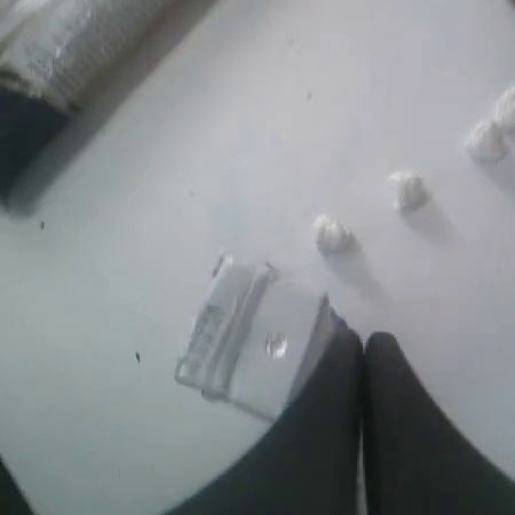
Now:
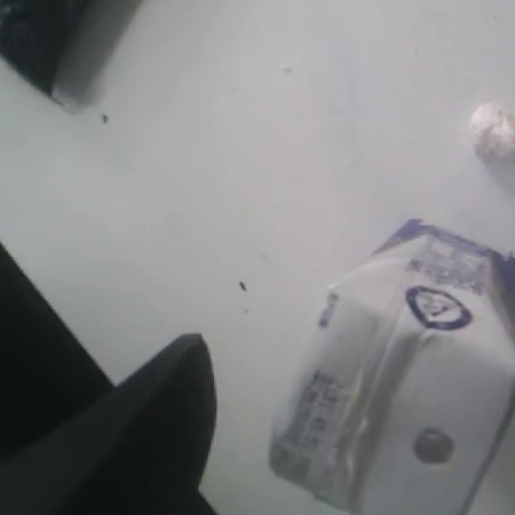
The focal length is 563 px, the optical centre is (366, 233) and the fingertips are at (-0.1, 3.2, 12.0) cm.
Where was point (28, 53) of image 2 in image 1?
out of view
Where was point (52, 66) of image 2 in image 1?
[8, 184]
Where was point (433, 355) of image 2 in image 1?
[276, 288]
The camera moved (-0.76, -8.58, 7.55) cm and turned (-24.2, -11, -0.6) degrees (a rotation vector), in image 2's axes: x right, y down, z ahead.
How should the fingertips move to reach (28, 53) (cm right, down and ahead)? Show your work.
Same point in image 1: out of view, so can't triangulate
Estimated depth ≈ 20.9 cm
Right of the camera ≈ -12.4 cm
Down from the camera ≈ -6.6 cm
From the fingertips = (right, down, depth) - fingertips = (-12.4, -6.6, 20.9) - (-0.1, 3.2, 12.0) = (-12.3, -9.8, 8.9) cm
Between the fingers? no
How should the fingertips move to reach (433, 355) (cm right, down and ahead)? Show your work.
Same point in image 1: (276, 288)
Lens distortion: small
Without the rotation = (276, 288) rotated by (24.2, 11, 0.6) degrees = (385, 43)
Shift in y = 43 - 355 = -312 px
Pixels from centre = 43 - 233 = -190 px
Depth = (focal length · move down - pixels from centre · move ahead) / shift = (563 · (-8.58) - (-190) · 7.55) / (-312) = (-4830.54 - (-1434.5)) / (-312) = -3396.04 / (-312) = 10.9 cm
Right of the camera = (x - centre x) · depth / focal length = (433 - 366) · 10.9 / 563 = 1.3 cm
Down from the camera = (y - centre y) · depth / focal length = (355 - 233) · 10.9 / 563 = 2.4 cm
From the fingertips = (right, down, depth) - fingertips = (1.3, 2.4, 10.9) - (-0.1, 3.2, 12.0) = (1.4, -0.8, -1.1) cm
Between the fingers? maybe
